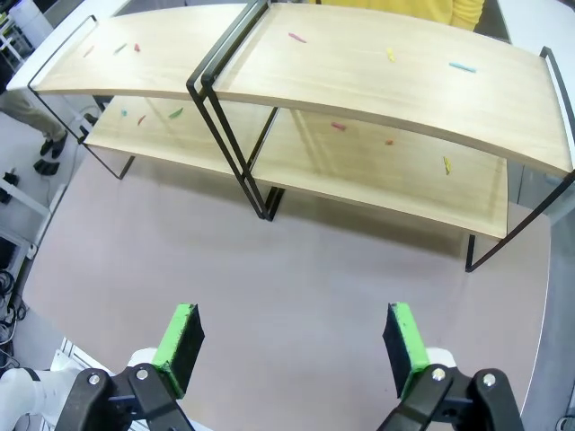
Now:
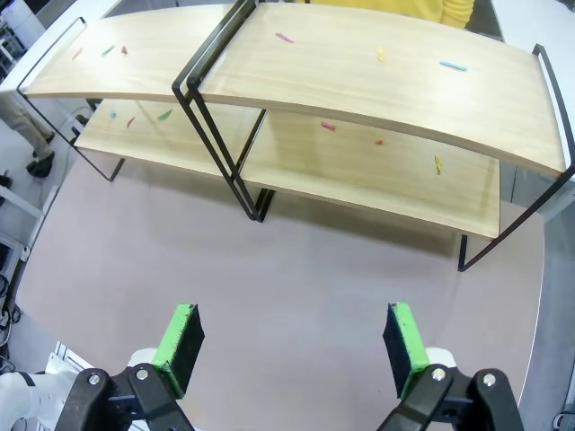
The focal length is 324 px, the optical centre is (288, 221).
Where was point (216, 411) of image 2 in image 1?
[223, 409]
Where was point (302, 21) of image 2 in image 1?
[314, 21]
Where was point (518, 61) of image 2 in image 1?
[525, 63]
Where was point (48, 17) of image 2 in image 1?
[55, 16]
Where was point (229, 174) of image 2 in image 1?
[240, 173]
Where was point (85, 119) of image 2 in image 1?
[94, 118]
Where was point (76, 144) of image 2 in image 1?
[86, 141]
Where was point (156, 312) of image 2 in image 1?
[164, 309]
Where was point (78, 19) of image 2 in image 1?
[89, 17]
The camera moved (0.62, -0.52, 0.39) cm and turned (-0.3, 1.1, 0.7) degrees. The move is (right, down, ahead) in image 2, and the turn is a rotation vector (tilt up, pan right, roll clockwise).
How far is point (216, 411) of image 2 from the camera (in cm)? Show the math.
Match in image 1: (223, 409)
Lens distortion: too large to triangulate
Depth by eye: about 50.0 cm
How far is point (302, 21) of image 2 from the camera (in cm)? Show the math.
Match in image 1: (314, 21)
Lens distortion: too large to triangulate
Depth by eye: about 35.1 cm
